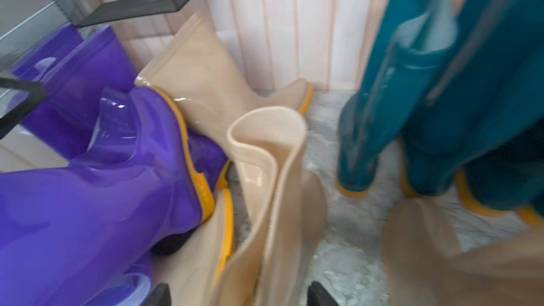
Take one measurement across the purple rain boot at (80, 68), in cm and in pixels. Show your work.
Physical span: about 21.3 cm
Edge pixels: (32, 133), (111, 28)
Apparent span = sqrt((111 - 32)^2 + (133 - 28)^2) = 131 px
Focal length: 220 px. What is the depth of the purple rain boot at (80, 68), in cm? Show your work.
Depth = focal length * physical span / apparent span = 220 * 21.3 / 131 = 35.8 cm
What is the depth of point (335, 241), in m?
0.359
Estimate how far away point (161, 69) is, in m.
0.376
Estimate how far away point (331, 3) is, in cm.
44.0
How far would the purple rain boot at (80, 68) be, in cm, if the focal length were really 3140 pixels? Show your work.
Depth = focal length * physical span / apparent span = 3140 * 21.3 / 131 = 510.5 cm
